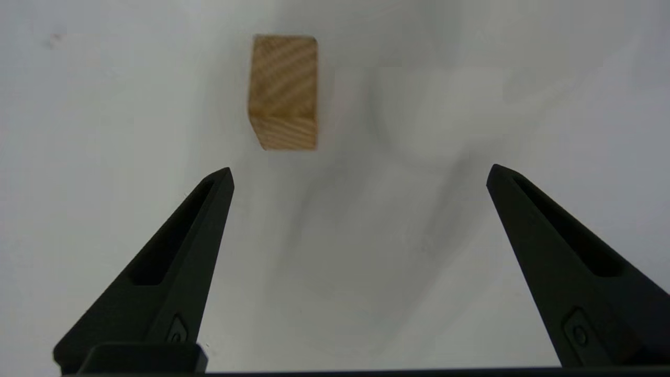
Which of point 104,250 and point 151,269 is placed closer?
point 151,269

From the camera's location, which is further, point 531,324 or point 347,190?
point 531,324

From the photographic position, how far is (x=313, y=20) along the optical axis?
0.133m

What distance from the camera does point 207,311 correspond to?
0.218 meters

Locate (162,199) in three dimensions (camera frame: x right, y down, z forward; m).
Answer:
(-0.092, 0.003, 0.175)

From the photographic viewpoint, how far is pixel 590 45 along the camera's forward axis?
13.8cm

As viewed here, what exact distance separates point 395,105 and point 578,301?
0.101 meters

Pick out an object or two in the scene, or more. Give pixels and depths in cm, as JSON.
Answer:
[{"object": "block", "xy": [283, 91], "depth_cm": 12.9}]

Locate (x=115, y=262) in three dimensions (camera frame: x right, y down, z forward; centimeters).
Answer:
(-13.2, 4.1, 19.6)

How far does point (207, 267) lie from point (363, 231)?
102mm

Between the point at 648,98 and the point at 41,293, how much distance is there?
34.6cm

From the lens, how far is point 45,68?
14.1cm

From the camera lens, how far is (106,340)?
6.3 centimetres

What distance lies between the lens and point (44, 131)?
15.5cm

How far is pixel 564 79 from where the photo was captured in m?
0.145

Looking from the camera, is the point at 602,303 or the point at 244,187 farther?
the point at 244,187

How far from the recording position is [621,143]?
0.160 m

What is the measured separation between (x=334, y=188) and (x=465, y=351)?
0.541 ft
